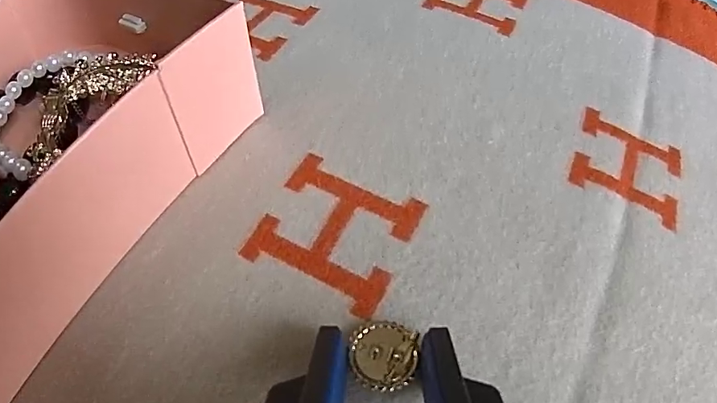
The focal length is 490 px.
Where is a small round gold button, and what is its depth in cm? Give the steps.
Pixel: (382, 356)
Opposite edges: (379, 391), (386, 321)
Span in the image = sqrt((386 - 379)**2 + (391 - 321)**2) = 70 px
True span ~ 1.9 cm
Distance from the camera = focal length * true span / span in the image = 490 * 1.9 / 70 = 13.3 cm
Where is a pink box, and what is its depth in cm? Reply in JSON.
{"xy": [123, 175], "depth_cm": 12.7}
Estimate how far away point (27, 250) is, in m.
0.104
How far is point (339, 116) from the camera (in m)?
0.177
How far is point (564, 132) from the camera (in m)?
0.177
